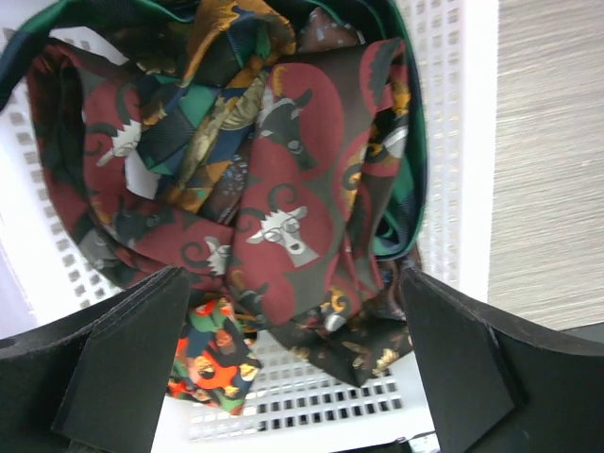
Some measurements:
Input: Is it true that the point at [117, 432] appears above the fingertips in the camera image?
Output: nope
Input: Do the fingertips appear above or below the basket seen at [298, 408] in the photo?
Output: above
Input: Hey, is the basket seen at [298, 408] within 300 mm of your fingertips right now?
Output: yep
